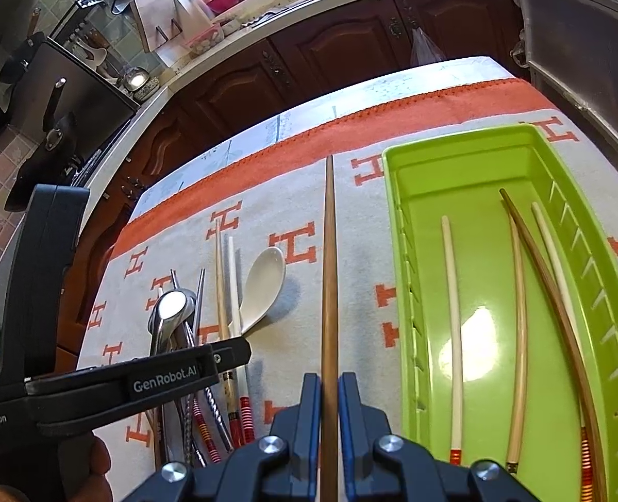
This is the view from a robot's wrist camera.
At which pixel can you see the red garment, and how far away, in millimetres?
The camera can't see the red garment from here.
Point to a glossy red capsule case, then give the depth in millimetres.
I can't tell, because I don't see any glossy red capsule case.
